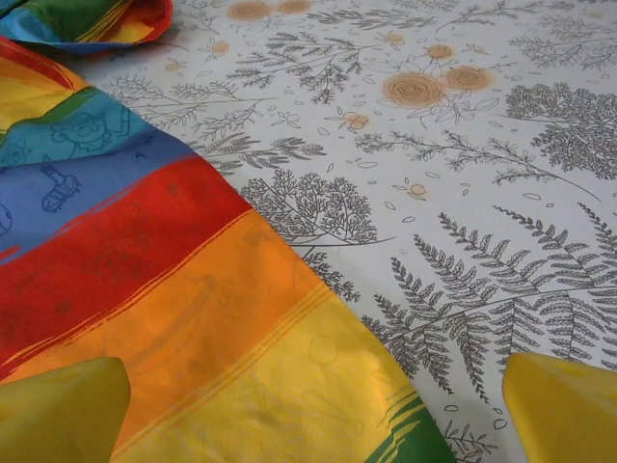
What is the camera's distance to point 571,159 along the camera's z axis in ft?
0.69

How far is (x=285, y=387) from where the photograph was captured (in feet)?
0.46

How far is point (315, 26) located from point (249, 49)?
0.06 meters

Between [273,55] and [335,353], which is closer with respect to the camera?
[335,353]

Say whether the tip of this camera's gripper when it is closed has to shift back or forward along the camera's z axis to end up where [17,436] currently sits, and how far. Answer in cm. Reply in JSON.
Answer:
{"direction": "back", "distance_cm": 3.2}

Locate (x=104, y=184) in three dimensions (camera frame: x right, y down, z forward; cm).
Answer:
(-10.7, -2.4, 19.3)

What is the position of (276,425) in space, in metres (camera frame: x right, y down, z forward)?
(-0.013, 0.069, 0.133)

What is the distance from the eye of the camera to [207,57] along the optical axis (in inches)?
11.48

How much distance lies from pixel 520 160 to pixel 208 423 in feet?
0.67

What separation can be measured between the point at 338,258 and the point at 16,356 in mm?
141

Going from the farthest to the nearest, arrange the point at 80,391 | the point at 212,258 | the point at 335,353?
the point at 212,258
the point at 335,353
the point at 80,391

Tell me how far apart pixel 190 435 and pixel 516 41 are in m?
0.34

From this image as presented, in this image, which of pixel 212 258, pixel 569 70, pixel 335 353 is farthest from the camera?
pixel 569 70

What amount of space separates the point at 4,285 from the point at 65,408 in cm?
13.6

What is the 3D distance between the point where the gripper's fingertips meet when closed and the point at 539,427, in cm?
5.1

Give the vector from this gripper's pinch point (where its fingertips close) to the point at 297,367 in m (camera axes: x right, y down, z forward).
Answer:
(-0.007, 0.017, 0.051)

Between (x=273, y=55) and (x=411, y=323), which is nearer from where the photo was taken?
(x=411, y=323)

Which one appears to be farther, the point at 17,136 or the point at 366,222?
the point at 17,136

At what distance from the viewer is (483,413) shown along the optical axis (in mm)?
135

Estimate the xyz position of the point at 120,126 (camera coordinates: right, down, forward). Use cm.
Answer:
(-12.3, -6.7, 23.9)

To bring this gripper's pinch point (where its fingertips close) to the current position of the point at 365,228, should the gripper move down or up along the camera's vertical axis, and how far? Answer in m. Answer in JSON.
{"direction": "up", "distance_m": 0.037}

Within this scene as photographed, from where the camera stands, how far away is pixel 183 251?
17.9 centimetres

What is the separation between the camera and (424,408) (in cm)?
13.0

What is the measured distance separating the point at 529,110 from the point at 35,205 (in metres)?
0.29

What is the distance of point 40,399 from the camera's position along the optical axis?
70mm

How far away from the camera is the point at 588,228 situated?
182mm

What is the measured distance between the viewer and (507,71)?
0.874ft
